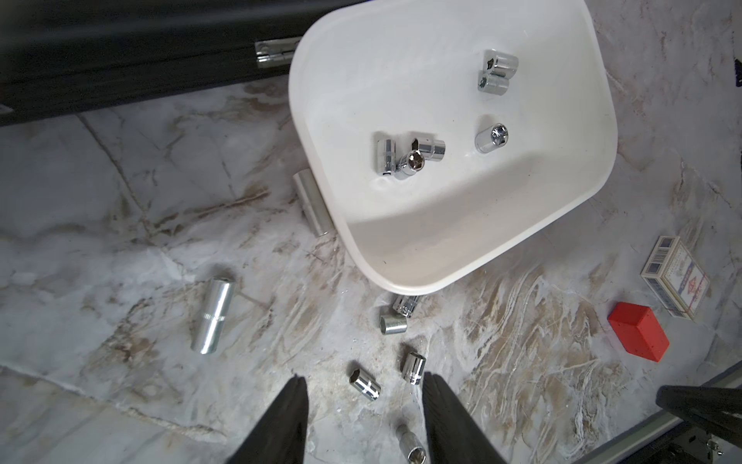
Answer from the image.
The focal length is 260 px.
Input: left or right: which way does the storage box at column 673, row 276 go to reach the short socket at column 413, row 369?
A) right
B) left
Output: B
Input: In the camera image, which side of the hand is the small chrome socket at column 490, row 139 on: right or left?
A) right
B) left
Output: A
